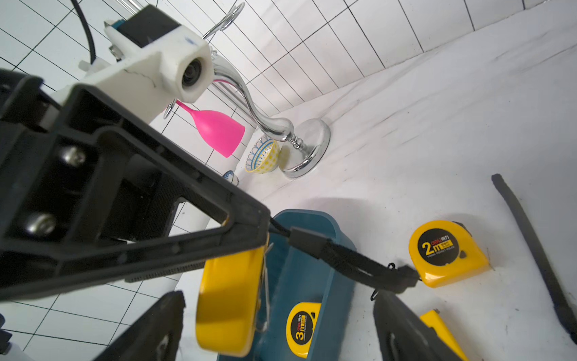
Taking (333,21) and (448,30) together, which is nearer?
(448,30)

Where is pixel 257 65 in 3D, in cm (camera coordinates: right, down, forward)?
(-9.8, -33.1, 68.8)

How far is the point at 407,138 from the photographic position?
0.363m

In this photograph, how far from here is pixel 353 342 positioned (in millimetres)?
275

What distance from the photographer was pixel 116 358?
6.1 cm

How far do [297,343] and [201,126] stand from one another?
16.86 inches

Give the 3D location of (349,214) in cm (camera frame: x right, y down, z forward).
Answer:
(9.6, 5.1, 37.1)

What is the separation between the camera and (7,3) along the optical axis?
1.638 feet

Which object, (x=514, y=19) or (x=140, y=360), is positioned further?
(x=514, y=19)

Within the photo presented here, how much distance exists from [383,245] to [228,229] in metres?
0.269

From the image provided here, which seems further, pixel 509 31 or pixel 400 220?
pixel 509 31

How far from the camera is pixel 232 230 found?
0.304ft

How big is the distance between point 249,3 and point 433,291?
2.036 ft

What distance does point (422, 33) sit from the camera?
0.419m

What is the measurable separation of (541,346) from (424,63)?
393mm

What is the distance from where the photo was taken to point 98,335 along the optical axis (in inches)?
24.41

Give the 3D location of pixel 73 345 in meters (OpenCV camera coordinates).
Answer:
(-0.568, 0.407, 0.588)

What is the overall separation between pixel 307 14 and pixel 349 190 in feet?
1.211

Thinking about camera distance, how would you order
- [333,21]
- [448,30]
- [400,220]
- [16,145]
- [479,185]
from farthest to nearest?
[333,21] → [448,30] → [400,220] → [479,185] → [16,145]

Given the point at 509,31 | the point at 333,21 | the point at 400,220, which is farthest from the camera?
the point at 333,21

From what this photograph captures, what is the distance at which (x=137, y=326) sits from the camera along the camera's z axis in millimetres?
72

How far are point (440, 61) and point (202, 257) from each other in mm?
471

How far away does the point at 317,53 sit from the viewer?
55.8 centimetres
